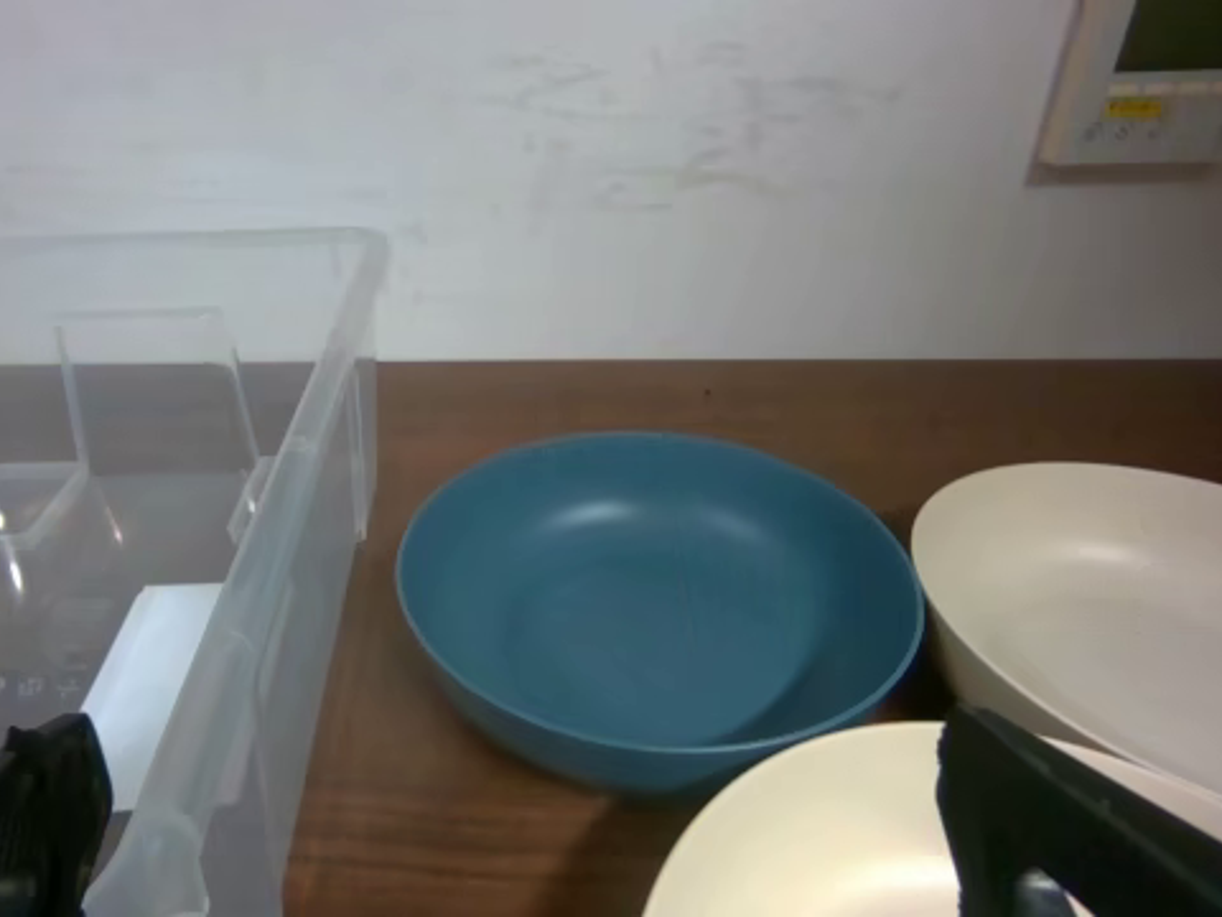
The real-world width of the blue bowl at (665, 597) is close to 189 mm.
